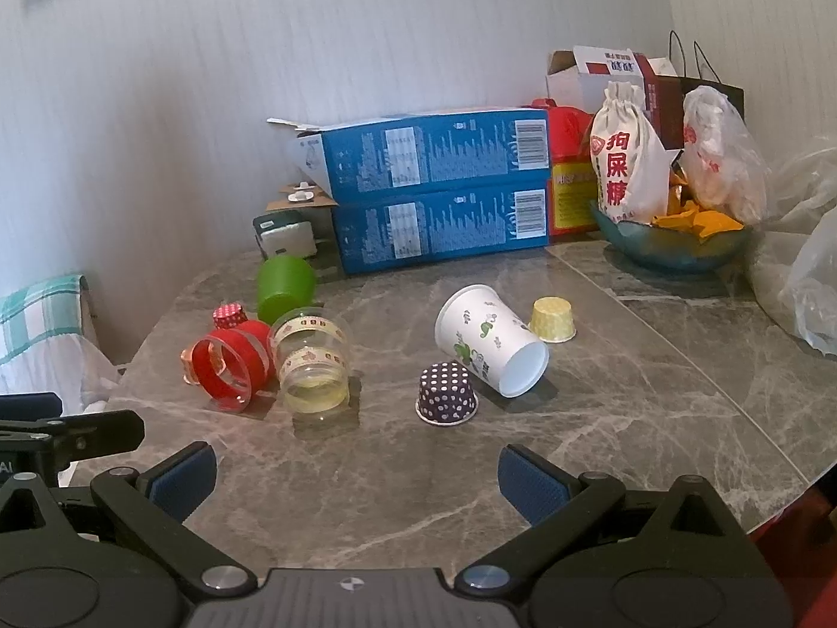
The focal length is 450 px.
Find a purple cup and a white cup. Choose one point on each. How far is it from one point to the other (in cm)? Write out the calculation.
Purple cup: at (446, 400), depth ≈ 31.5 cm
White cup: at (489, 339), depth ≈ 32.1 cm
Offset across the image ≈ 5.5 cm
Depth offset = 32.1 - 31.5 = 0.6 cm
Distance = √(offset across the image² + depth offset²) = √(5.5² + 0.6²) = 5.5 cm
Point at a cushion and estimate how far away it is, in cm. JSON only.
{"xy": [23, 331], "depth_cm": 75.0}
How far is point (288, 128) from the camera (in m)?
0.733
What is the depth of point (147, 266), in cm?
83.2
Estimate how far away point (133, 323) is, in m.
0.887
